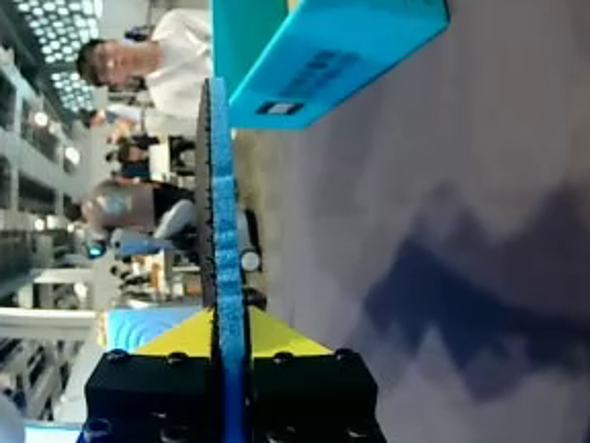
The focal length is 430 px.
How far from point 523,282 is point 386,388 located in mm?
237

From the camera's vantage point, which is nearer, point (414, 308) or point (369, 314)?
point (414, 308)

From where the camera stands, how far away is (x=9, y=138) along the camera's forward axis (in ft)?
21.41

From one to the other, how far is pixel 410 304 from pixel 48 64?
8697mm

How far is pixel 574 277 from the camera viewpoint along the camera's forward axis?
0.796 feet

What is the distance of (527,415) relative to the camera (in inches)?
10.76

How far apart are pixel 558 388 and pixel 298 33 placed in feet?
1.14

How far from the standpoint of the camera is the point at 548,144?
25.7 cm

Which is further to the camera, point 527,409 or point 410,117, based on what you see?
point 410,117

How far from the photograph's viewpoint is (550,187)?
261 millimetres

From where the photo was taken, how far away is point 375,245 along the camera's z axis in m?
0.49

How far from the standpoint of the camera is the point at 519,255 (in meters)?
0.29

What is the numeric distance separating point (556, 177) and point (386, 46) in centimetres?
20.2

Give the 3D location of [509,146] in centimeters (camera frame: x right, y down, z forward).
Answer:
(16.3, -4.9, 29.3)

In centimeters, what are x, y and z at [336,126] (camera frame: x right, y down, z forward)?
(5.7, -12.4, 55.6)

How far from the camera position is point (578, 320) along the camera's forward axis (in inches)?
9.37

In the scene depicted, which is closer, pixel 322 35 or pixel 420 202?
pixel 322 35
